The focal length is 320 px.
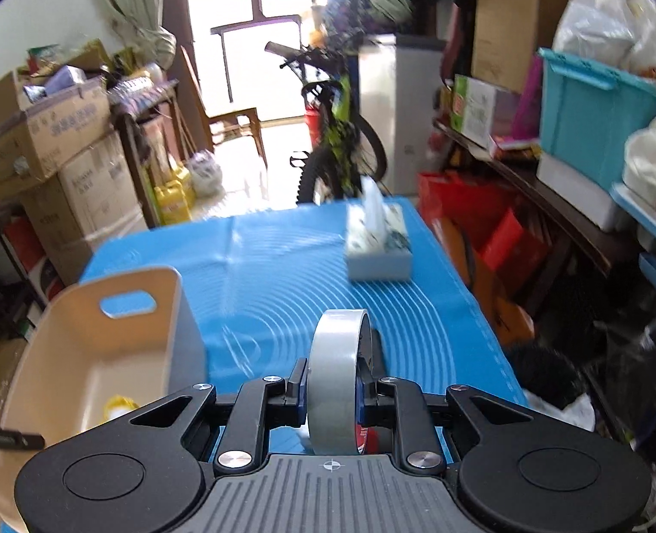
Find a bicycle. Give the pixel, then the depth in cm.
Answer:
(333, 133), 101.4 cm

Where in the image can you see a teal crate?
(591,116)

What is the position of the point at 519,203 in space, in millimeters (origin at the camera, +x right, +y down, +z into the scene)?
(589, -207, 856)

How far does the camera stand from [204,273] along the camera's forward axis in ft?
1.624

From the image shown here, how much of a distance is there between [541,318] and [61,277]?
5.223ft

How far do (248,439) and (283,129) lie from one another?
3145mm

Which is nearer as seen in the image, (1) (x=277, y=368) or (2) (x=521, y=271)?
(1) (x=277, y=368)

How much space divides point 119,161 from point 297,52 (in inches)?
33.33

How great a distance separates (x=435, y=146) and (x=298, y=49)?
717mm

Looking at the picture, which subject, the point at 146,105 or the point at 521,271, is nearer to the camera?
the point at 521,271

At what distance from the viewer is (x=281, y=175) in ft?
6.369

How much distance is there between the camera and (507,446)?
53 millimetres

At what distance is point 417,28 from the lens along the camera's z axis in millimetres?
1597

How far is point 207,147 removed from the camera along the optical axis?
1894 millimetres

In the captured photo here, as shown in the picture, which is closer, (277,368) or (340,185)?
(277,368)

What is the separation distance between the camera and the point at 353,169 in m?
1.071

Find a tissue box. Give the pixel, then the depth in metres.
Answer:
(378, 249), 0.427 metres

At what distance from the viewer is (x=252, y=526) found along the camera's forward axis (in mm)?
37

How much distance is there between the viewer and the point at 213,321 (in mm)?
412

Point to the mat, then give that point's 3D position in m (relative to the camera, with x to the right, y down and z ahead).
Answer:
(273, 266), at (-0.084, 0.000, 0.495)

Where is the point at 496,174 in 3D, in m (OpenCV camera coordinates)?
(0.659, -0.376, 1.106)

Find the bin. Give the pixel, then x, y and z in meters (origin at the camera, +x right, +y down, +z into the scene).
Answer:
(93, 348), at (-0.320, 0.103, 0.341)
